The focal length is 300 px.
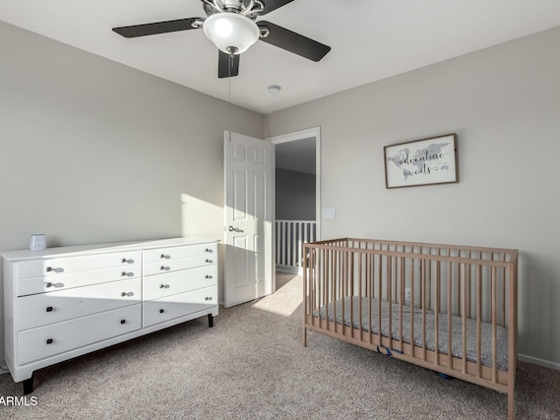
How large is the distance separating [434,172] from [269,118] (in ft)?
7.40

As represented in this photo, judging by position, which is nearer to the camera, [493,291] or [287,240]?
[493,291]

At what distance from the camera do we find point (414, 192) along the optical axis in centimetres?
276

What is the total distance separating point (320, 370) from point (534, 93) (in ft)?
8.28

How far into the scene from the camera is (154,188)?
9.58ft

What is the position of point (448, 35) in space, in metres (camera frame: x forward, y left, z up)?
(2.21, -1.25, 1.29)

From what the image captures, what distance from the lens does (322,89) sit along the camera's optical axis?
3.22 metres

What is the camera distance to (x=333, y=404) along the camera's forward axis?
5.69 ft

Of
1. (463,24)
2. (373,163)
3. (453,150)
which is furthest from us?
(373,163)

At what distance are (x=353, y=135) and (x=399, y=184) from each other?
74cm

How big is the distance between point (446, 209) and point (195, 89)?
2.76 metres

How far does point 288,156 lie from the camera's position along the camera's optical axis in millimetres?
6343

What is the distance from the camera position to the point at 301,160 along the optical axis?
269 inches

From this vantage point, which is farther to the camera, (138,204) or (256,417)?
(138,204)

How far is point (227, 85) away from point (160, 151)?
977 mm

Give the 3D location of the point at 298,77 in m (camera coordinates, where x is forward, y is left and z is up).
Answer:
(2.93, -0.18, 1.30)

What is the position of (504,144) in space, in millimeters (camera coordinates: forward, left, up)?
(2301, -1730, 508)

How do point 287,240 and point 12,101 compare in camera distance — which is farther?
point 287,240

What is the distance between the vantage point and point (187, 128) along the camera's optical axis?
3198mm

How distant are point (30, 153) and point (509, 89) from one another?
3.62m

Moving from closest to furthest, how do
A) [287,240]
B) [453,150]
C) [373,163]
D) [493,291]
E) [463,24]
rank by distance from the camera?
[493,291], [463,24], [453,150], [373,163], [287,240]

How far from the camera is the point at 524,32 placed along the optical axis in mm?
2164

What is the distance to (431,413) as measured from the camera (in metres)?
1.66
